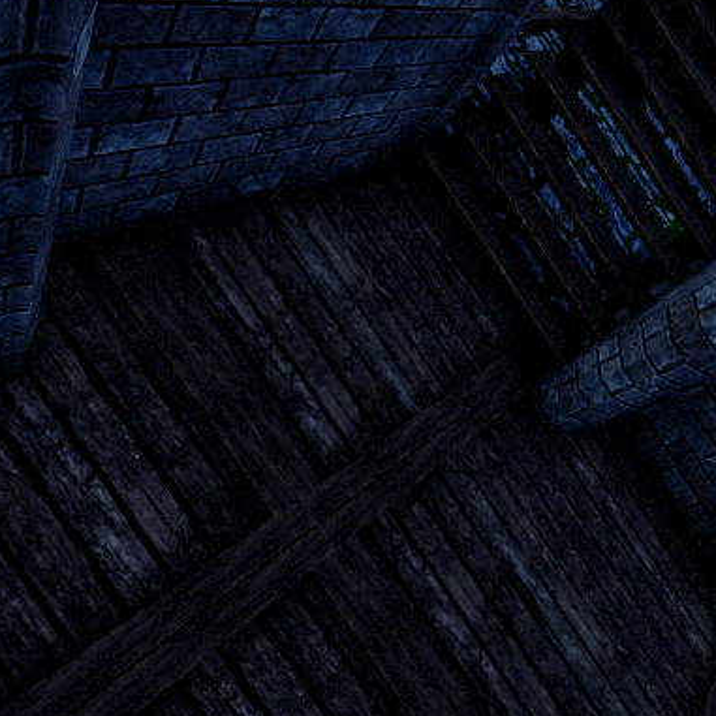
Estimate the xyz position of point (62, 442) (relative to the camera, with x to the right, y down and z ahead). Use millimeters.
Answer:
(-1293, 395, 2780)

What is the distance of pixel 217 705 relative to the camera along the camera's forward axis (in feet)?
8.42

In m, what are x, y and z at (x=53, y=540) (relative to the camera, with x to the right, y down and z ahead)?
(-1.26, 0.78, 2.58)

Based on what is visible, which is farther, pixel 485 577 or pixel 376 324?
pixel 376 324

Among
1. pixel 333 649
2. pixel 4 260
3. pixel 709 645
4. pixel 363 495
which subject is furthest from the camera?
pixel 709 645

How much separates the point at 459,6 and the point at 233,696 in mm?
3618

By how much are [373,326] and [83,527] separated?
209 cm

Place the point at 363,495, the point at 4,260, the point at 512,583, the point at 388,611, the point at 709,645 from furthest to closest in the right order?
the point at 709,645 → the point at 512,583 → the point at 363,495 → the point at 388,611 → the point at 4,260

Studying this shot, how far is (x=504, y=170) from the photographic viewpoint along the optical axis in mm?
4740

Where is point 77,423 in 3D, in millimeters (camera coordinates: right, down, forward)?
(-1255, 319, 2848)

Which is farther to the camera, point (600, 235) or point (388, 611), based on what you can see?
point (600, 235)

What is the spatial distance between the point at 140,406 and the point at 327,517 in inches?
43.2

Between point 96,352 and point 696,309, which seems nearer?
point 96,352

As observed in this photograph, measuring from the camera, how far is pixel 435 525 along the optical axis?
3.55 m

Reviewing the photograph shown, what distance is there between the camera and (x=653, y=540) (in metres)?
4.52

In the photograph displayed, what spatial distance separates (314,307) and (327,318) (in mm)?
105

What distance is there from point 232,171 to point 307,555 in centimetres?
212

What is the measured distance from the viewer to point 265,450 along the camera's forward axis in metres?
3.21

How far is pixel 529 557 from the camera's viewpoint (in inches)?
150

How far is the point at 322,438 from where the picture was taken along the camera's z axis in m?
3.44

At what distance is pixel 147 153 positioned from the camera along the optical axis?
294 cm

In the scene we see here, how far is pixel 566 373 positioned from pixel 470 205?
145 cm

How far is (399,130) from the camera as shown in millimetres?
4331
